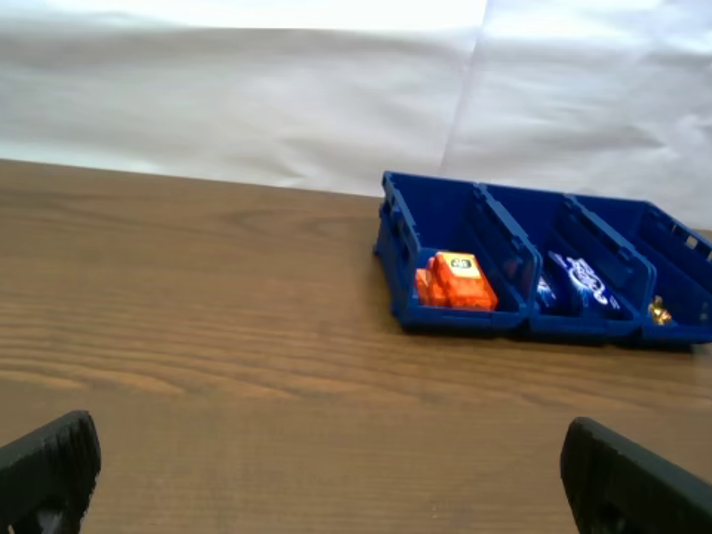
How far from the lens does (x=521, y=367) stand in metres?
0.391

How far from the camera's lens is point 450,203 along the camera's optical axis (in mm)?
497

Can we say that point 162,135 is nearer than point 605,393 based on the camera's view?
No

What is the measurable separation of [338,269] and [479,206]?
14.8 cm

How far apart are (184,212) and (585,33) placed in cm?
48.4

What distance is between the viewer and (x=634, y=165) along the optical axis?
2.129 feet

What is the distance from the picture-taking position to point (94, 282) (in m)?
0.381

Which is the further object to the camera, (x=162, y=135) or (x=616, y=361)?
(x=162, y=135)

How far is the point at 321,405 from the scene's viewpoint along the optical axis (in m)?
0.318

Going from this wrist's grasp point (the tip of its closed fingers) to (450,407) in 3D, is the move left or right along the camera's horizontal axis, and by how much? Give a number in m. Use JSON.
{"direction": "right", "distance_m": 0.072}

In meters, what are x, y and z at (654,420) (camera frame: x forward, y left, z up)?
(0.365, -0.218, -0.112)

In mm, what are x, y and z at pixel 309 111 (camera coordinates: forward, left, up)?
(554, 55, 179)

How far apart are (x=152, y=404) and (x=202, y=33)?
1.291ft

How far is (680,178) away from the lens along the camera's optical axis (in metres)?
0.670

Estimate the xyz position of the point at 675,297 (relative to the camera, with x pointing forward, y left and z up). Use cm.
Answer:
(47.9, -30.4, -2.9)

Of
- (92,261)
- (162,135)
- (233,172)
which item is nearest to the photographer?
(92,261)

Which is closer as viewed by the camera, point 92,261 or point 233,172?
point 92,261

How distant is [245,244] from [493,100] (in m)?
0.337

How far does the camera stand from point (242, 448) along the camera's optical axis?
0.279 meters

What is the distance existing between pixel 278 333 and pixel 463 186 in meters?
0.243

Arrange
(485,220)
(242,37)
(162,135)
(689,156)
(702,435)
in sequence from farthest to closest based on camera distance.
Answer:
(689,156)
(162,135)
(242,37)
(485,220)
(702,435)

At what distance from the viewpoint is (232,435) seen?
0.937 ft

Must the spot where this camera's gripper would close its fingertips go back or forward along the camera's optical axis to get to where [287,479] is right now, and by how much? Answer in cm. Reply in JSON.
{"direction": "forward", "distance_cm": 17.2}

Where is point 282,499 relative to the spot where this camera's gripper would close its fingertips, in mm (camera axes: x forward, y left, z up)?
(162, 33, -90)

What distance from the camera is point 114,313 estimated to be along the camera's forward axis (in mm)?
354

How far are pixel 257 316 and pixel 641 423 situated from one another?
29.6 centimetres

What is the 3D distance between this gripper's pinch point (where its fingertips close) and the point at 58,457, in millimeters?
49
